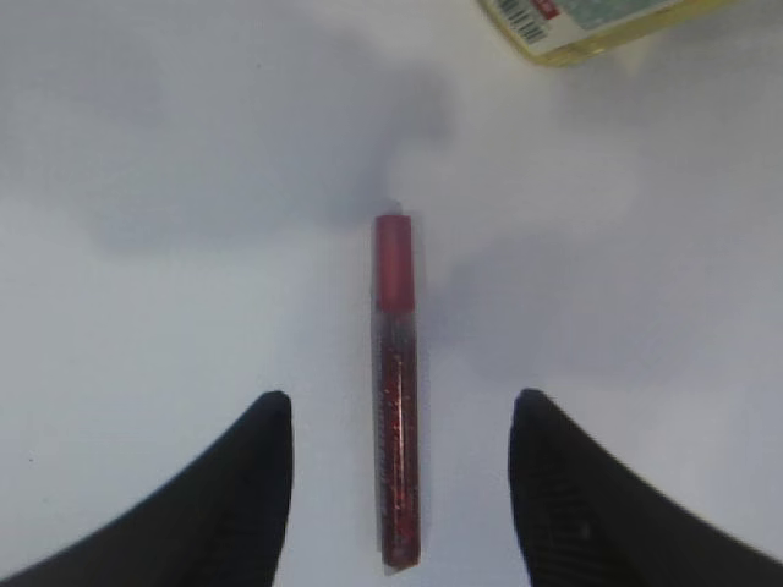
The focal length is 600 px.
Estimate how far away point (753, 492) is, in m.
0.257
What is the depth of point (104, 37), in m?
0.184
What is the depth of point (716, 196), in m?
0.238
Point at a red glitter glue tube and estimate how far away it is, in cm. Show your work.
Position in the image: (394, 391)
Edges: (376, 392), (418, 392)
Span in pixels = 418 − 376 = 42 px
Physical span ≈ 1.4 cm
Distance = focal length × physical span ÷ span in pixels = 600 × 1.4 ÷ 42 = 20.0 cm
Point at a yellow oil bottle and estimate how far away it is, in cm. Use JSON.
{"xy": [587, 18], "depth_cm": 17.8}
